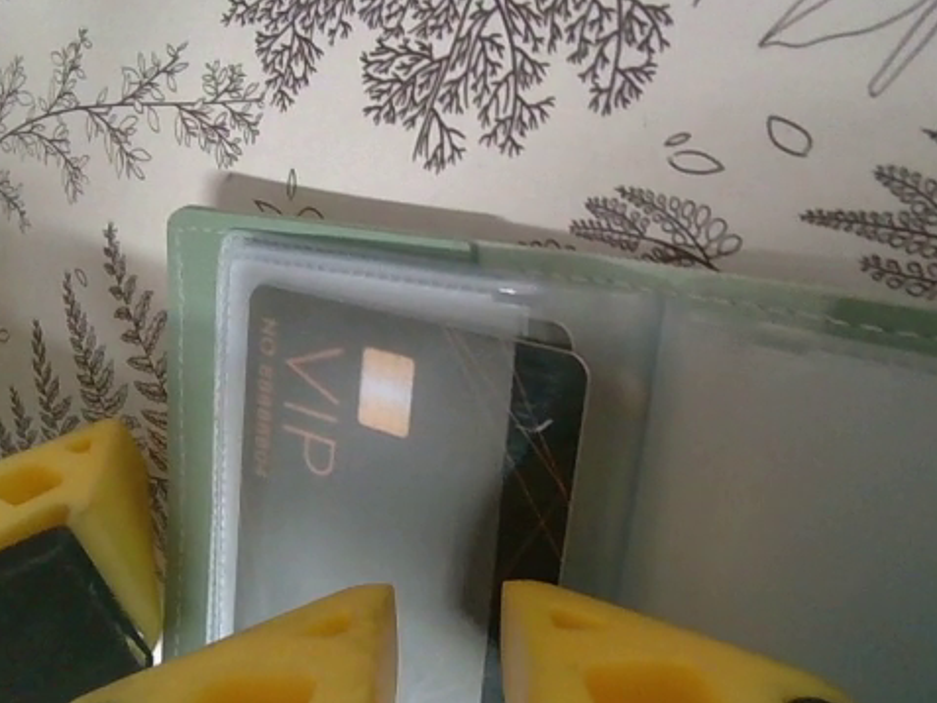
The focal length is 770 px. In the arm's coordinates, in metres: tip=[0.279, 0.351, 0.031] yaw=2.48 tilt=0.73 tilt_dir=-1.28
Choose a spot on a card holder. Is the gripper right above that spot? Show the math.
Card holder: at (816, 484)
Going straight down, the gripper lands at: (496, 589)
Offset right in the image: about 0.039 m
Offset up in the image: about 0.019 m
Image right, in the arm's axes = (cos(yaw), sin(yaw)) = (cos(2.48), sin(2.48)) = (-0.789, 0.614)
Image up, in the arm's axes = (-sin(yaw), cos(yaw)) = (-0.614, -0.789)
Move = offset right * image right + offset up * image up = 0.039 * (-0.789, 0.614) + 0.019 * (-0.614, -0.789) = (-0.042, 0.009) m
Goal = tip + move = (0.279, 0.351) + (-0.042, 0.009) = (0.237, 0.360) m
Distance to move = sqrt((-0.042)^2 + 0.009^2) = 0.043 m
Lined up (within 0.02 m)? 0.043 >= 0.02, so no
